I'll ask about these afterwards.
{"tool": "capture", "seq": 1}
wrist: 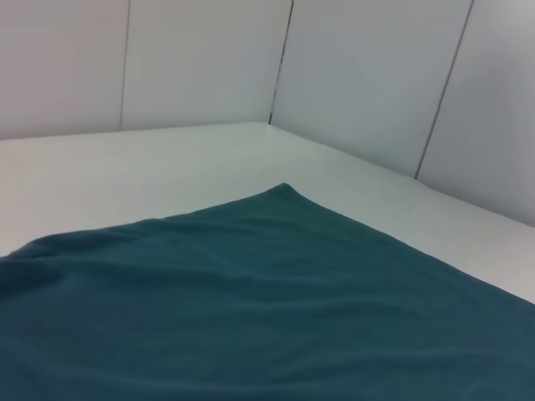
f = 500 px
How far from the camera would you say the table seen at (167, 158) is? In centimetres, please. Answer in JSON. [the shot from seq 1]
{"answer_cm": 79.4}
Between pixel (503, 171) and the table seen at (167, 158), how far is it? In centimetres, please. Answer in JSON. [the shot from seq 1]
{"answer_cm": 55.0}
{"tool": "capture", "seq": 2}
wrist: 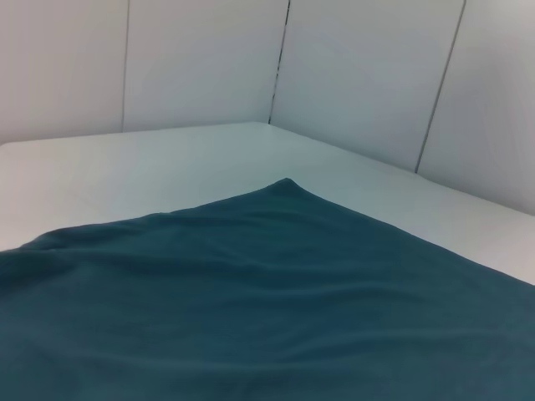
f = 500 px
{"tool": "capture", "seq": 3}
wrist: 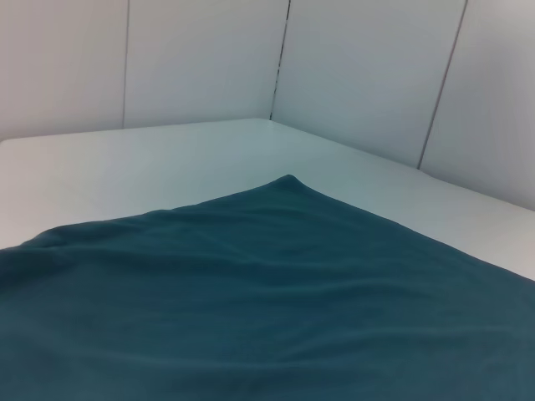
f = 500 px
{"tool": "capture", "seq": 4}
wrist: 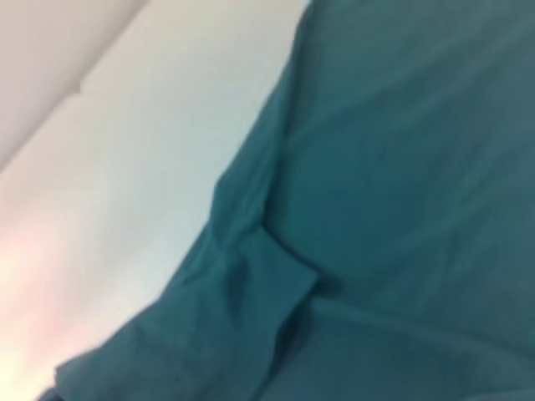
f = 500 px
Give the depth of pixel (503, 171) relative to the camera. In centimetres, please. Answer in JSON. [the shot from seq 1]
{"answer_cm": 84.7}
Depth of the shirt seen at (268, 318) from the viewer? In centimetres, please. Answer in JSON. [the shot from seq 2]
{"answer_cm": 41.0}
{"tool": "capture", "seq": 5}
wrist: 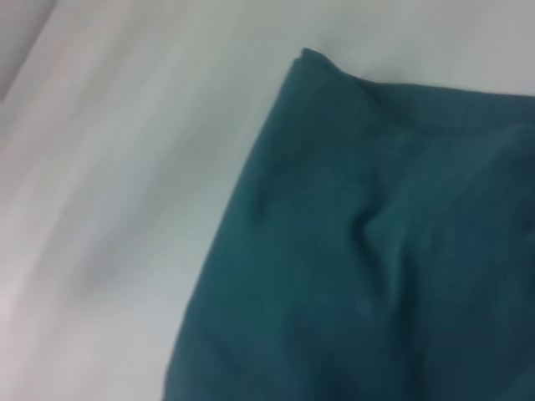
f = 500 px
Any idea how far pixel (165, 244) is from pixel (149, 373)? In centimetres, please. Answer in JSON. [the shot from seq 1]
{"answer_cm": 18.8}
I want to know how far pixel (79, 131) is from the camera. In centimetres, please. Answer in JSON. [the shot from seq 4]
{"answer_cm": 66.0}
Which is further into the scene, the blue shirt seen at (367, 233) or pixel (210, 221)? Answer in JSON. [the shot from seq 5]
{"answer": "pixel (210, 221)"}
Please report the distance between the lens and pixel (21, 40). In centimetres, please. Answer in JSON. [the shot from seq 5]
{"answer_cm": 68.2}
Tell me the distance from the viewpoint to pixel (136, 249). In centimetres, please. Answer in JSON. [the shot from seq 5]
{"answer_cm": 36.7}
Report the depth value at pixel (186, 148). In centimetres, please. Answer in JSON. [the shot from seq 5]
{"answer_cm": 37.9}
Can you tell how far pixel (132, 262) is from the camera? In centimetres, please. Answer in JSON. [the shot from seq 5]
{"answer_cm": 36.4}
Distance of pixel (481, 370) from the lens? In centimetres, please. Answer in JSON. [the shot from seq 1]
{"answer_cm": 41.7}
